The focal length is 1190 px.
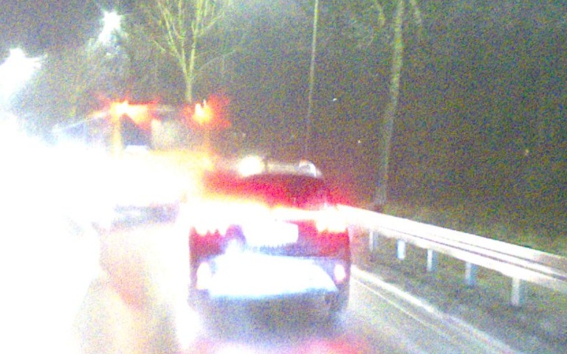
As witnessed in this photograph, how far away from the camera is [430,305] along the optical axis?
518 inches

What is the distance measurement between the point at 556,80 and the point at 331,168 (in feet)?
122

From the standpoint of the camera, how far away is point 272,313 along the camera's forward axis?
11271mm

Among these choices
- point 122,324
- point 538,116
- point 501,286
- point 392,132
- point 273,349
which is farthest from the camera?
point 538,116

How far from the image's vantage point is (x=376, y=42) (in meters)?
23.6

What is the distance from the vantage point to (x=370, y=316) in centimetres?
1173

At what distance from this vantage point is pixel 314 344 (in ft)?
36.6

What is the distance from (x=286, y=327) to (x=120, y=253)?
18947mm

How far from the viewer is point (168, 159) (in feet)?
99.7

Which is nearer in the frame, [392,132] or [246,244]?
[246,244]

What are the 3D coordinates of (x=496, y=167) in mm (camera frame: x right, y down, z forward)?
(8568, -364, 47747)

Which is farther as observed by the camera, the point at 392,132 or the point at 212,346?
the point at 392,132

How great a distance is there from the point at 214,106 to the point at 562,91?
21.6 metres

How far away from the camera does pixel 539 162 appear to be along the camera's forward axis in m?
39.9

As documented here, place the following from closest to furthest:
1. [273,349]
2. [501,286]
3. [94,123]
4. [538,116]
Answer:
[273,349]
[501,286]
[94,123]
[538,116]

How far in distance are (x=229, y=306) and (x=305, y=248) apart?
0.89m

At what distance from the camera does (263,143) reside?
451 inches

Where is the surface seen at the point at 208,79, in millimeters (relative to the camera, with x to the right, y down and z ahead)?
(-2940, -3658, 46725)

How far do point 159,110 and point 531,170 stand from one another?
14.8m

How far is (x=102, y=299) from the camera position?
46.2ft

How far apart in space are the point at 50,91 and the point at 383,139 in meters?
49.9

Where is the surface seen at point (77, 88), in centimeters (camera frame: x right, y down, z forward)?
(-1187, -489, 6914)

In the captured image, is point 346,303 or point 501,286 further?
point 501,286
